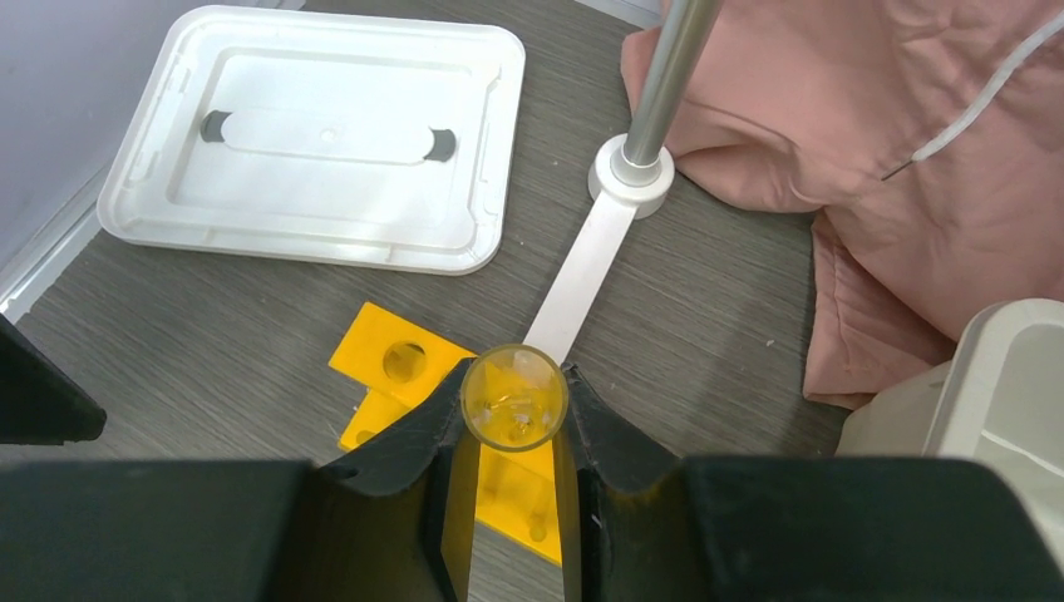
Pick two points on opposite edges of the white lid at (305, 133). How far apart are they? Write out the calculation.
Real size ~ 29.5 cm
Opposite edges: (134, 117), (510, 154)
Size in the image = sqrt((510 - 134)**2 + (154 - 117)**2) = 378 px
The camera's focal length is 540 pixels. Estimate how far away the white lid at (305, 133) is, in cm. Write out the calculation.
Depth = focal length * real size / size in the image = 540 * 29.5 / 378 = 42.1 cm
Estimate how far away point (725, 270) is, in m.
0.386
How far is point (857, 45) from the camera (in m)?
0.268
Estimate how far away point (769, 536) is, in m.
0.031
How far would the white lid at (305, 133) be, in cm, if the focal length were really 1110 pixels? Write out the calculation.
Depth = focal length * real size / size in the image = 1110 * 29.5 / 378 = 86.6 cm
